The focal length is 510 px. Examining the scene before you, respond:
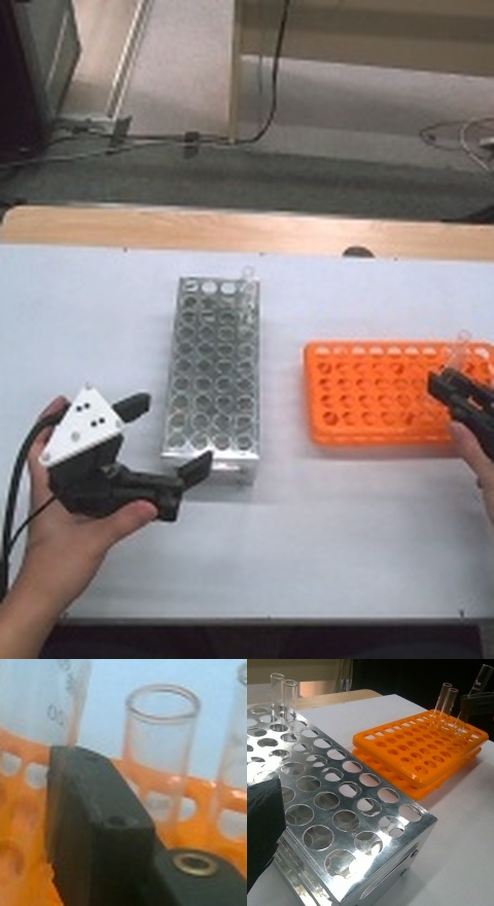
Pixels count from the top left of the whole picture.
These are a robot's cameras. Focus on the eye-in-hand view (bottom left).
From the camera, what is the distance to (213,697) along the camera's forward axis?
0.327 meters

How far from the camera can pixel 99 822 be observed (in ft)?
0.262

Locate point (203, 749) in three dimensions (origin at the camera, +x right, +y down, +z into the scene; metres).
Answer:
(0.039, -0.017, 0.291)

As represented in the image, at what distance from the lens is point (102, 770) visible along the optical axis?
0.105m

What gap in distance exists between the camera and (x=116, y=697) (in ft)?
1.049

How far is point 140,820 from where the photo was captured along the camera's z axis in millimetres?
82

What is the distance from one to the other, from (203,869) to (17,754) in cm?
3.2

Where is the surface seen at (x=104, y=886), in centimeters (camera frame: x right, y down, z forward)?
(-0.3, 1.6, 8.2)

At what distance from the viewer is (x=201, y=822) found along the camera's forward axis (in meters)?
0.185

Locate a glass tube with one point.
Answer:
(41, 690)

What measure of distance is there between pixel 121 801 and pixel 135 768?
30 millimetres

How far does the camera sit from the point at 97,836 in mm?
79

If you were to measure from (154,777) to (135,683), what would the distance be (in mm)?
220

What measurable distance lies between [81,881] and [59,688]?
0.031m

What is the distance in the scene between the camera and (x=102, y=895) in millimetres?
82
